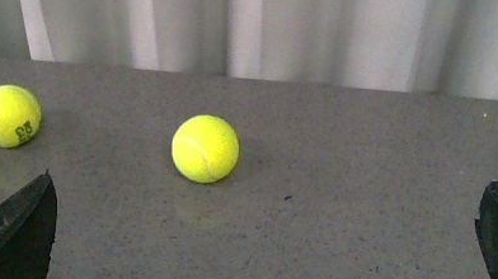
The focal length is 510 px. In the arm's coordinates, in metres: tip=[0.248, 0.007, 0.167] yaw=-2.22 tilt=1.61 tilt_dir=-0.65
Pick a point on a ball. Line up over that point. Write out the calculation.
Ball: at (205, 142)
Spot straight below the gripper: below the image
Error right in the image: about -0.026 m
Error up in the image: about 0.335 m
Image right, in the arm's axes = (cos(yaw), sin(yaw)) = (cos(-2.22), sin(-2.22)) = (-0.605, -0.797)
Image up, in the arm's axes = (-sin(yaw), cos(yaw)) = (0.797, -0.605)
Move = error right * image right + error up * image up = -0.026 * (-0.605, -0.797) + 0.335 * (0.797, -0.605) = (0.283, -0.182) m
Target = tip + move = (0.248, 0.007) + (0.283, -0.182) = (0.531, -0.175) m
Distance to move = sqrt(0.283^2 + (-0.182)^2) = 0.336 m
Lined up before moving (within 0.02 m)? 0.336 >= 0.02, so no
